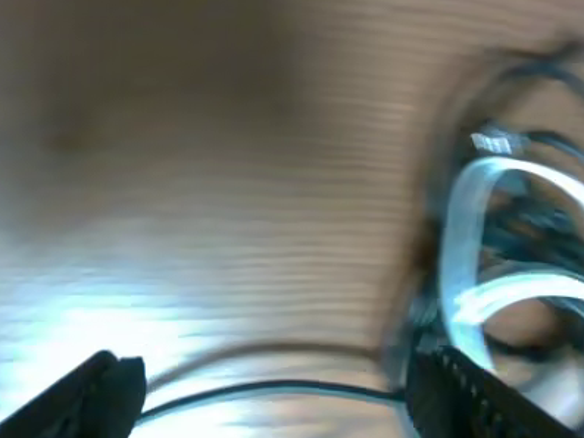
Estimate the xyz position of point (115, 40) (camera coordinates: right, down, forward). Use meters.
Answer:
(-0.055, -0.056, 0.145)

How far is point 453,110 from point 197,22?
108 millimetres

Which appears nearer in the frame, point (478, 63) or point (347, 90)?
point (347, 90)

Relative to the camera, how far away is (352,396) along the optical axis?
0.198 metres

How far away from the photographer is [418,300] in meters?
0.204

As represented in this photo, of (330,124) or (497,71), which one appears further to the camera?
(497,71)

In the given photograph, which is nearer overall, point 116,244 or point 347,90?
point 116,244

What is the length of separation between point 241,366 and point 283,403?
0.080ft

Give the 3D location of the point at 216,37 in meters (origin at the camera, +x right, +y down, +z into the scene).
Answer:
(-0.025, -0.061, 0.157)

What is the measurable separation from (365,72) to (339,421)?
13.9cm

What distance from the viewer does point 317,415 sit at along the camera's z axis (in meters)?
0.192

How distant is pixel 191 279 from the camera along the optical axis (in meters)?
0.165

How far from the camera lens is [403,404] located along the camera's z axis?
0.685 feet

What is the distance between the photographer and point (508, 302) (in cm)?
20.9

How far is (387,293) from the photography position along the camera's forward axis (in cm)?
19.7

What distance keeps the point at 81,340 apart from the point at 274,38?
0.120 metres

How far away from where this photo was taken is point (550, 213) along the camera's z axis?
0.725 ft

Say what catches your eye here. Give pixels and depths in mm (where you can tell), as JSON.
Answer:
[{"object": "coil", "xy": [539, 269], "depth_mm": 213}, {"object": "thin black cable", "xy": [272, 388]}]
